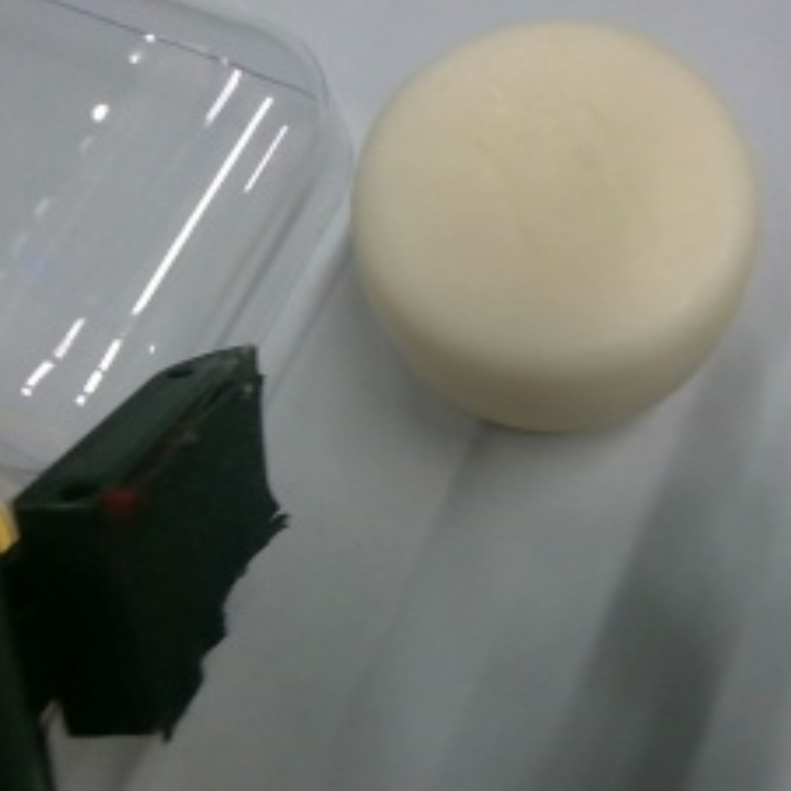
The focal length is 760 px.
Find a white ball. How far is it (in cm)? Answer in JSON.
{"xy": [558, 187], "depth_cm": 11.2}
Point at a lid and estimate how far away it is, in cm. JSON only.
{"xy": [47, 152], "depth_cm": 16.8}
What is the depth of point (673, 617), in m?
0.13
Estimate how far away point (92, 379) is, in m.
0.15
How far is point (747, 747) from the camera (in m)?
0.12
